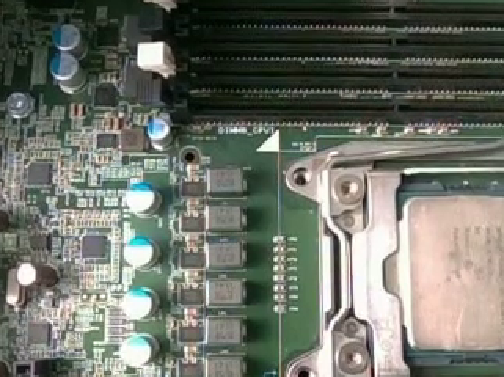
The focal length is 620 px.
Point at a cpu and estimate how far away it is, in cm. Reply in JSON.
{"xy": [479, 278], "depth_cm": 17.2}
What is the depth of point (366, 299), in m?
0.171
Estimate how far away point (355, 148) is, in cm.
18.4
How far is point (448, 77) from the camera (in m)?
0.185
